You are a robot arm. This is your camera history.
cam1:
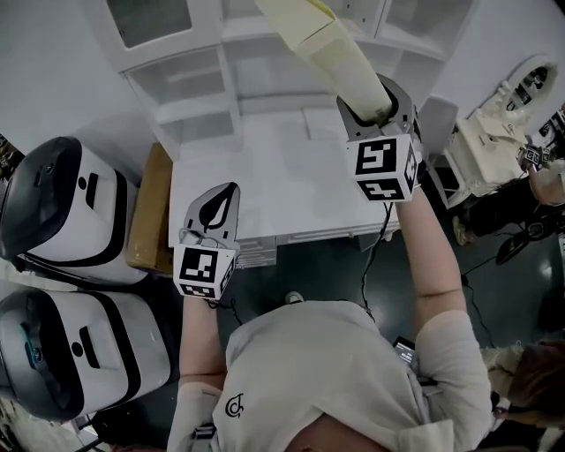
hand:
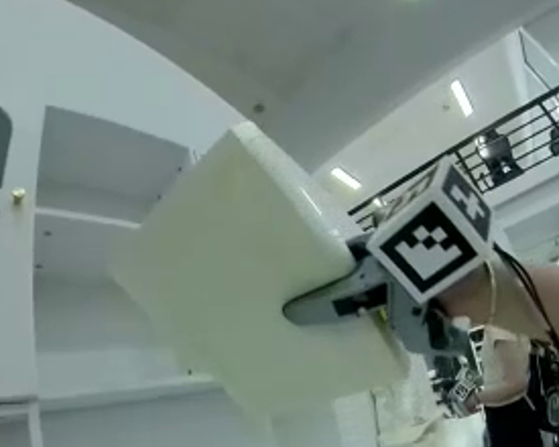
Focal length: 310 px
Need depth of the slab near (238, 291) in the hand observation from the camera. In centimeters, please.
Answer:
~33.2 centimetres
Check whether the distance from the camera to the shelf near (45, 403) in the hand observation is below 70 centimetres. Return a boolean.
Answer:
true
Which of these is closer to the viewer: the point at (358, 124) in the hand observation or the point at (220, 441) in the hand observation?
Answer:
the point at (220, 441) in the hand observation
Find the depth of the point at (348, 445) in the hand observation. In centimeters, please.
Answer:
~101.5 centimetres
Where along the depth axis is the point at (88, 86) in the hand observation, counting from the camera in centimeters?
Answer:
~104.0 centimetres
